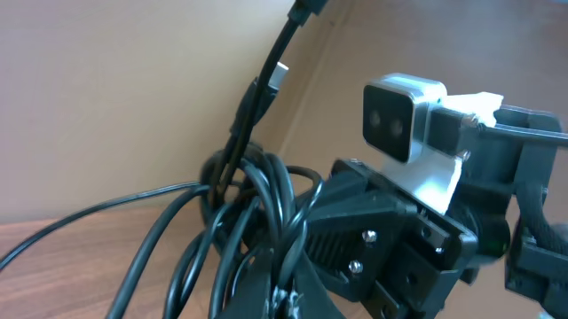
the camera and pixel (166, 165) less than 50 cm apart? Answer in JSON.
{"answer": false}
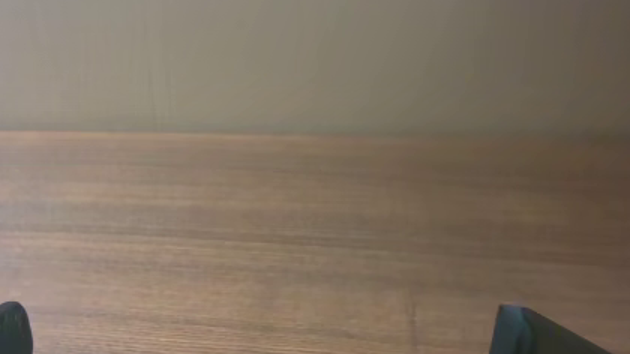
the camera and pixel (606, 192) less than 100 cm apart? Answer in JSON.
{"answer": true}
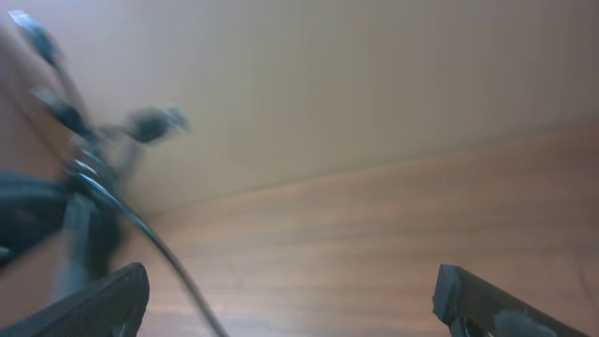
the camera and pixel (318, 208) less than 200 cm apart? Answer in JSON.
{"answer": true}
